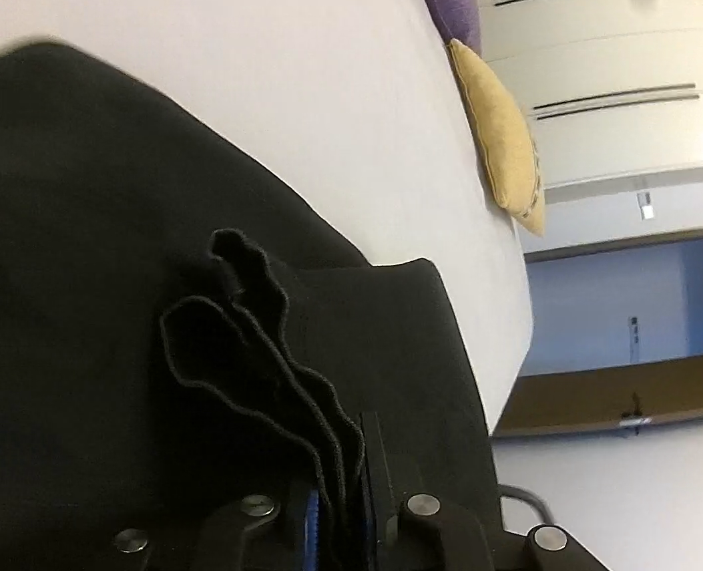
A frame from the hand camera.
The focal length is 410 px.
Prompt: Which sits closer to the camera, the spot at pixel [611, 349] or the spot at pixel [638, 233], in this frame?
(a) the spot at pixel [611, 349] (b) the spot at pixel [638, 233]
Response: b

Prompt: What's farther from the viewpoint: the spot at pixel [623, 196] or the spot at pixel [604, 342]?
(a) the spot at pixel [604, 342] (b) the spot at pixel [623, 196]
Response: a

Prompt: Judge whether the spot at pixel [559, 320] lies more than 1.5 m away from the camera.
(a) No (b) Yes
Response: b

